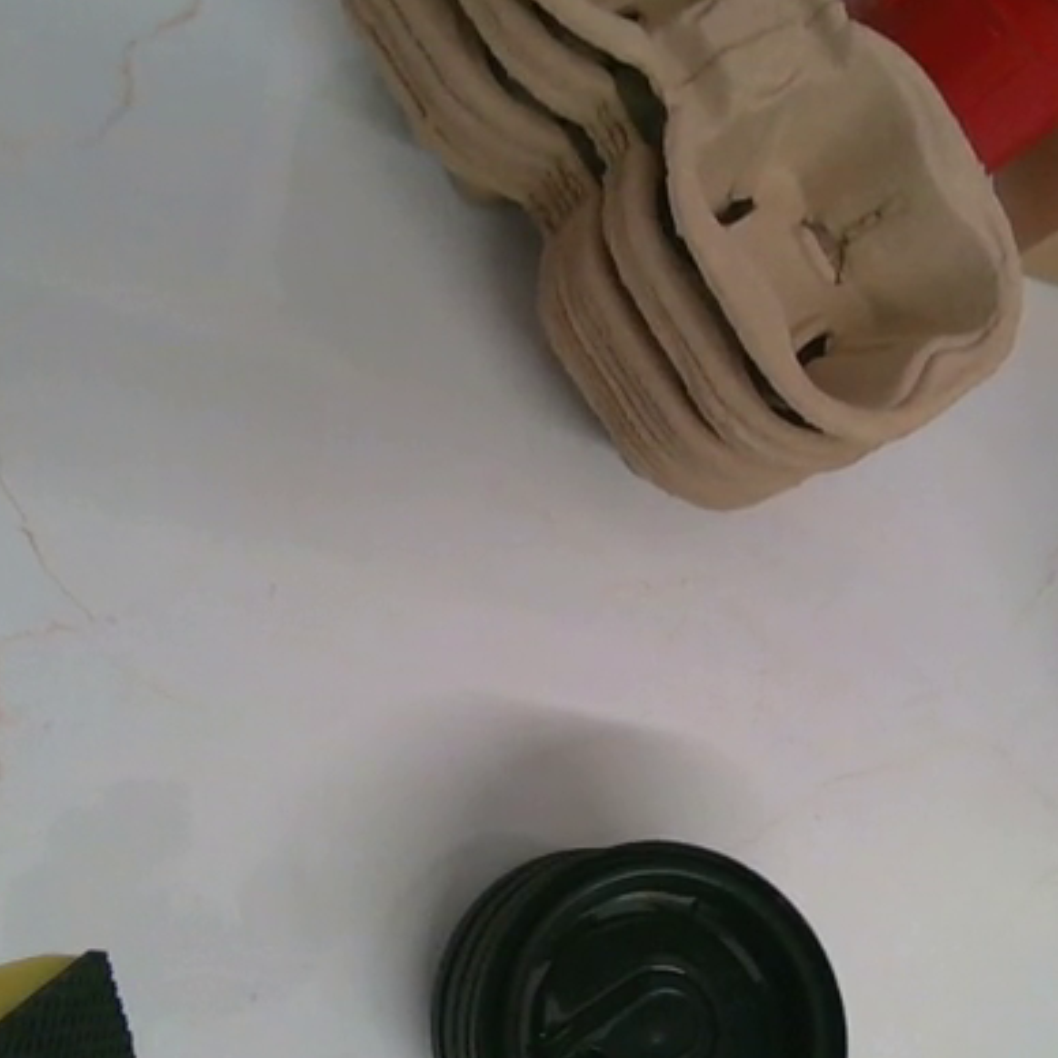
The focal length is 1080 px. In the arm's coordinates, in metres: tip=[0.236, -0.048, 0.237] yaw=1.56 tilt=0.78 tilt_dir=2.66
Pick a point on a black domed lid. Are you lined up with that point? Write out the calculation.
Black domed lid: pixel (663, 1002)
Going straight down, the gripper lands at: (275, 908)
Gap right in the picture ≈ 0.096 m
Gap up in the picture ≈ -0.025 m
Picture right, in the arm's axes = (cos(yaw), sin(yaw)) = (cos(1.56), sin(1.56)) = (0.011, 1.000)
Picture up, in the arm's axes = (-sin(yaw), cos(yaw)) = (-1.000, 0.011)
Move = gap right × picture right + gap up × picture up = 0.096 × (0.011, 1.000) + (-0.025) × (-1.000, 0.011) = (0.026, 0.096) m
Goal = tip + move = (0.236, -0.048) + (0.026, 0.096) = (0.262, 0.048) m
Length of the move = √(0.026² + 0.096²) = 0.099 m
Lined up (within 0.02 m)? 0.099 ≥ 0.02, so no
